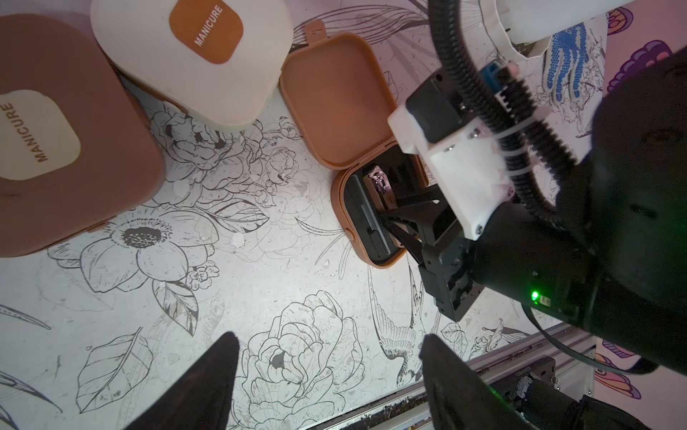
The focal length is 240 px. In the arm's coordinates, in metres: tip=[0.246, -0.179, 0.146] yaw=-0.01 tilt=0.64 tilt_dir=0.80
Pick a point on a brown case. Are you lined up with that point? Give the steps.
Brown case: at (55, 130)
Where the gripper would land if it went straight down: (262, 268)
Offset right in the picture ≈ -0.119 m
Offset up in the picture ≈ 0.093 m
Picture right, in the arm's axes = (cos(yaw), sin(yaw)) = (cos(-0.01), sin(-0.01)) = (1.000, -0.010)
Picture up, in the arm's axes = (-sin(yaw), cos(yaw)) = (0.010, 1.000)
Move = offset right × picture right + offset up × picture up = -0.119 × (1.000, -0.010) + 0.093 × (0.010, 1.000) = (-0.118, 0.094) m
Goal = tip + move = (0.246, -0.179) + (-0.118, 0.094) = (0.128, -0.085) m
Length of the move = √((-0.118)² + 0.094²) = 0.151 m
Lined up (within 0.02 m)? 0.151 ≥ 0.02, so no
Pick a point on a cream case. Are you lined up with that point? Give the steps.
Cream case: at (257, 85)
Where the gripper would land if it went straight down: (262, 268)
Offset right in the picture ≈ -0.008 m
Offset up in the picture ≈ 0.139 m
Picture right, in the arm's axes = (cos(yaw), sin(yaw)) = (cos(-0.01), sin(-0.01)) = (1.000, -0.010)
Picture up, in the arm's axes = (-sin(yaw), cos(yaw)) = (0.010, 1.000)
Move = offset right × picture right + offset up × picture up = -0.008 × (1.000, -0.010) + 0.139 × (0.010, 1.000) = (-0.007, 0.139) m
Goal = tip + move = (0.246, -0.179) + (-0.007, 0.139) = (0.239, -0.040) m
Length of the move = √((-0.007)² + 0.139²) = 0.139 m
Lined up (within 0.02 m)? 0.139 ≥ 0.02, so no
